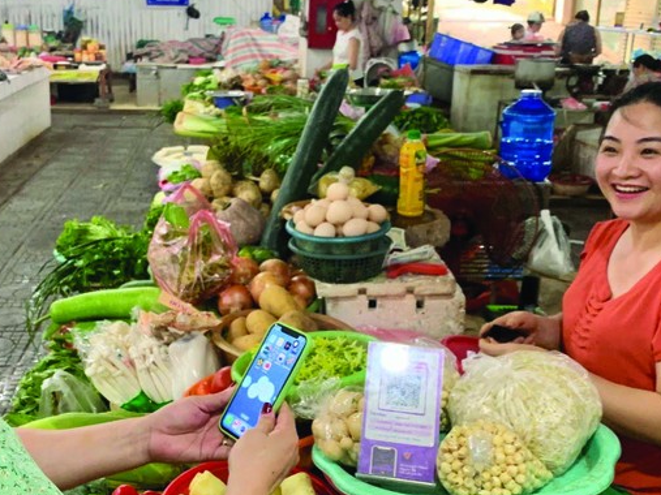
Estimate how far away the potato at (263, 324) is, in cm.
269.1
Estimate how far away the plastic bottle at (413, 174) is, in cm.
342.2
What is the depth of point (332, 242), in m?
2.799
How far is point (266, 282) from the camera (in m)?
2.908
